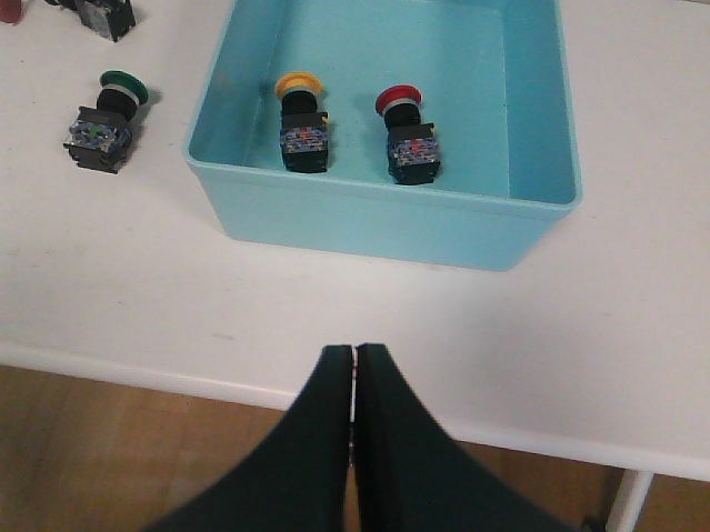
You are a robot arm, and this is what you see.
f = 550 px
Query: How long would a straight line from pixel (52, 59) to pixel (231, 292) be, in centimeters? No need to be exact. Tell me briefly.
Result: Roughly 28 centimetres.
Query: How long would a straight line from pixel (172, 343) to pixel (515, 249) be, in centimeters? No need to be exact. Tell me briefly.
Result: Roughly 24 centimetres.
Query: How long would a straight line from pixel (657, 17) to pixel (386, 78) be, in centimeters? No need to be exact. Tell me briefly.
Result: Roughly 29 centimetres.
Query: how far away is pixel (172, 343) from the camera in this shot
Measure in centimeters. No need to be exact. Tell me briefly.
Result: 37 centimetres, roughly.
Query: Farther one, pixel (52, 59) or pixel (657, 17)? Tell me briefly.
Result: Pixel (657, 17), by depth.
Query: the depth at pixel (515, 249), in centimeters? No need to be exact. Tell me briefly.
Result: 37 centimetres, roughly.
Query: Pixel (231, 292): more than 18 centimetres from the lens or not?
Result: yes
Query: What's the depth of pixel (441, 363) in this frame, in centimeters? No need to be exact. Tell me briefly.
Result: Roughly 38 centimetres from the viewpoint.
